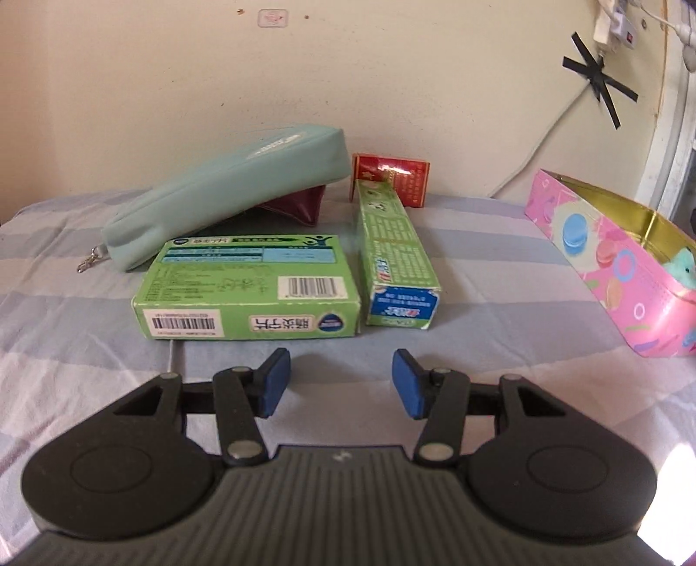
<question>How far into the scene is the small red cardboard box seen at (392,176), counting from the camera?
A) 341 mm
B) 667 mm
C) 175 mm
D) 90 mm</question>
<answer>A)</answer>
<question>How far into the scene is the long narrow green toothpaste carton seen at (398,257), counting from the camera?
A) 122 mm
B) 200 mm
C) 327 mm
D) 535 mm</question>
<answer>B)</answer>
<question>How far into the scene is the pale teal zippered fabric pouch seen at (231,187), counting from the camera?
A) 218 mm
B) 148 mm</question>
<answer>A)</answer>
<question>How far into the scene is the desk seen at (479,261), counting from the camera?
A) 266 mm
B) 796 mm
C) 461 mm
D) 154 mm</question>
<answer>A)</answer>
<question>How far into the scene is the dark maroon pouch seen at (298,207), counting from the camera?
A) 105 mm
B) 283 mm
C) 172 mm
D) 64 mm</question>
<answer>B)</answer>
